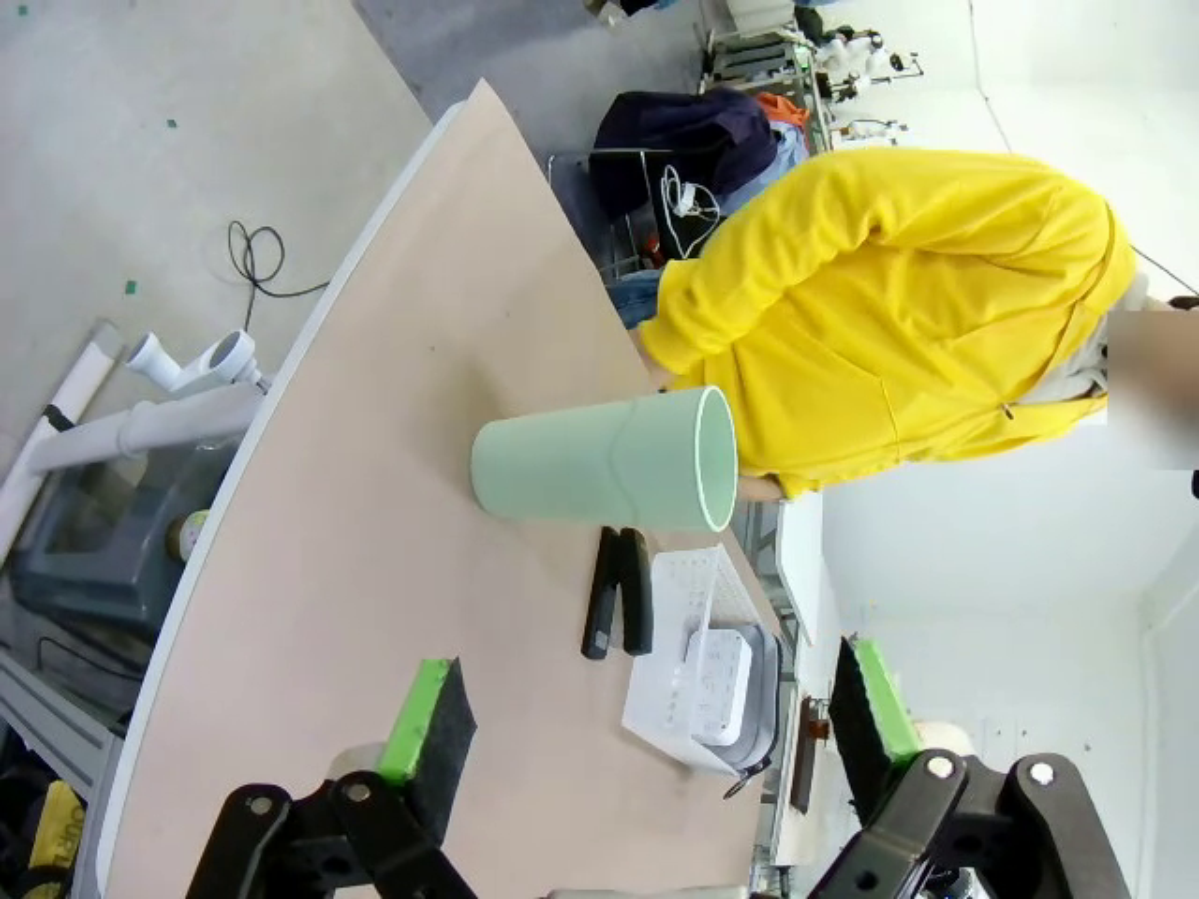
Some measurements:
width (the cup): 7.4 centimeters.
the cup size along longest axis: 17.6 centimeters.
